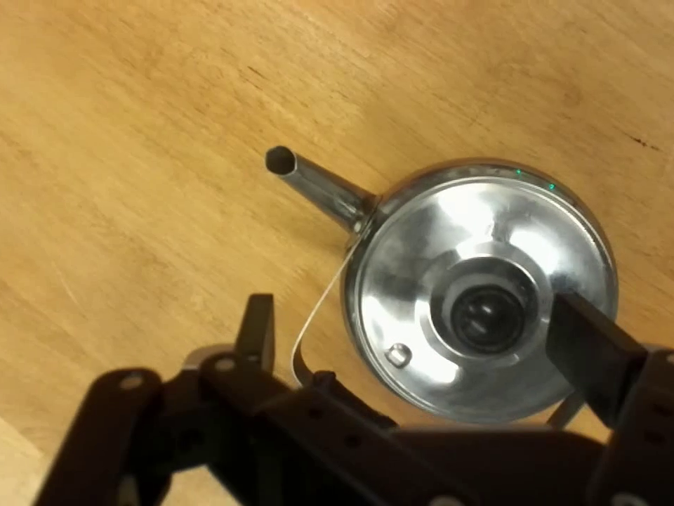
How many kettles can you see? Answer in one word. One
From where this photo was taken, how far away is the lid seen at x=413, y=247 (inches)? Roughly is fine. 8
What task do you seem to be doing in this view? Grasping a kettle
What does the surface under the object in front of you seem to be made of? It seems to be made of wood.
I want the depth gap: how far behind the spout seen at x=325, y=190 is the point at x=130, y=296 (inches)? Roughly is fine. 3
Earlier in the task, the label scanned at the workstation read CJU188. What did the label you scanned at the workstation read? CJU188
